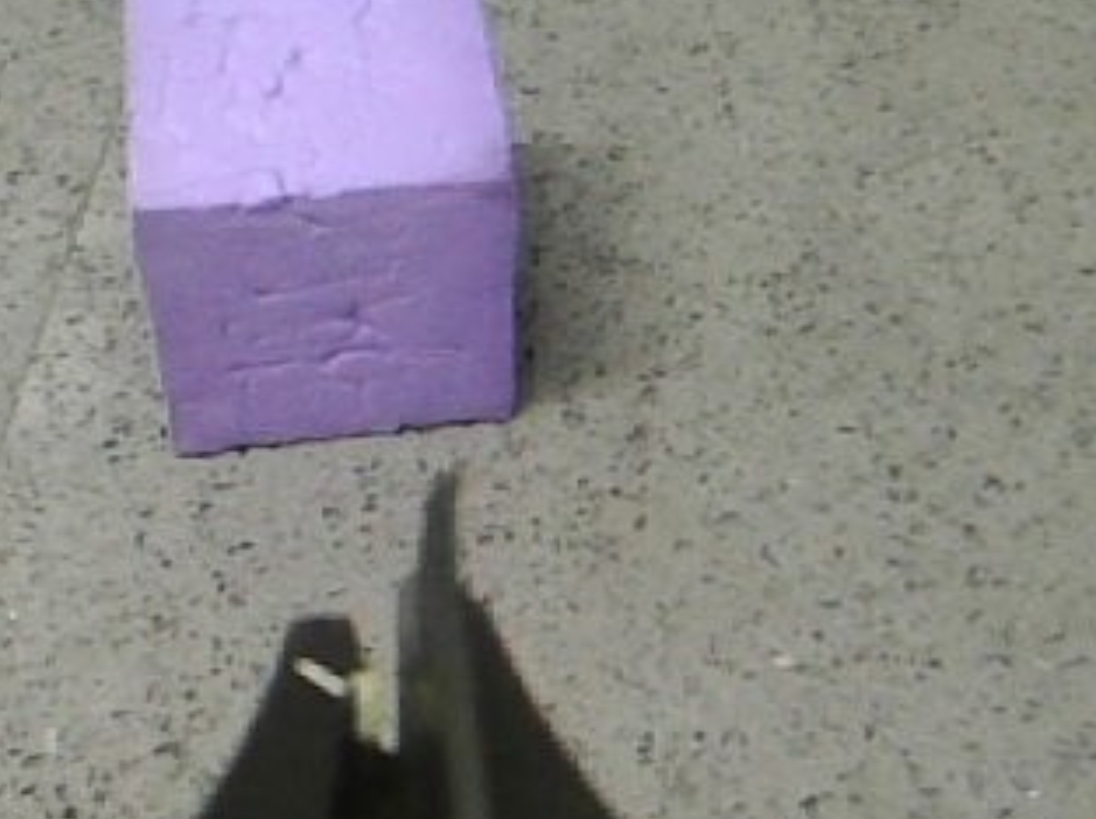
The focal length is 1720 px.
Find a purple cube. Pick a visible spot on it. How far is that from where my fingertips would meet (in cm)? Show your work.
Where the fingertips would meet: at (404, 744), depth ≈ 11.7 cm
Purple cube: at (320, 138), depth ≈ 26.1 cm
Forward = object depth - fingertip depth = 26.1 - 11.7 = 14.4 cm
Right of the fingertips ≈ -0.9 cm
Down from the fingertips ≈ -5.2 cm
Straight-line distance = √(forward² + right² + down²) = √(14.4² + (-0.9)² + (-5.2)²) = 15.3 cm
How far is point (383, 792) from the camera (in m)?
0.10
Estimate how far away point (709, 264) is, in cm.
31.8
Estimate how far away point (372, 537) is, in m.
0.28
